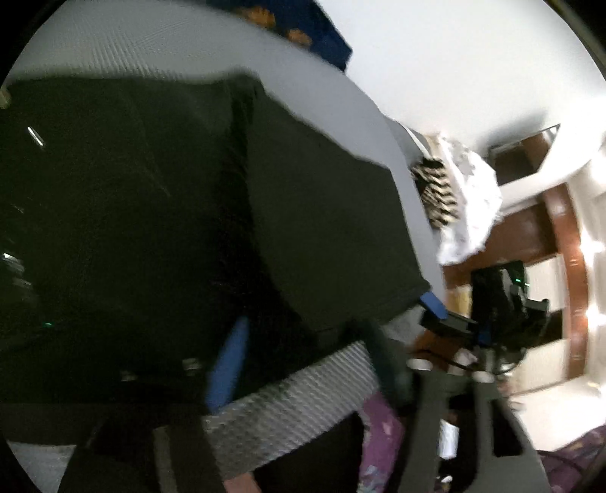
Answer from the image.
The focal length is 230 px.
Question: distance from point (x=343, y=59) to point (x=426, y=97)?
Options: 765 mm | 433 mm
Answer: 433 mm

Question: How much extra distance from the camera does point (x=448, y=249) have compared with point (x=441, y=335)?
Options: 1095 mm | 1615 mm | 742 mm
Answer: 742 mm

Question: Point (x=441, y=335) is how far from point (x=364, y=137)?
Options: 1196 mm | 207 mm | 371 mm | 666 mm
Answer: 371 mm

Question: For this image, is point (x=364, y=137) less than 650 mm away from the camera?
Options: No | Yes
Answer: Yes

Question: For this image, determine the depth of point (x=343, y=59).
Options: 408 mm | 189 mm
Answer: 408 mm

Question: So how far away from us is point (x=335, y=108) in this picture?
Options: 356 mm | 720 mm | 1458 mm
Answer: 356 mm

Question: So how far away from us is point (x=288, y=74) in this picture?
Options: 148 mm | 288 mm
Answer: 288 mm

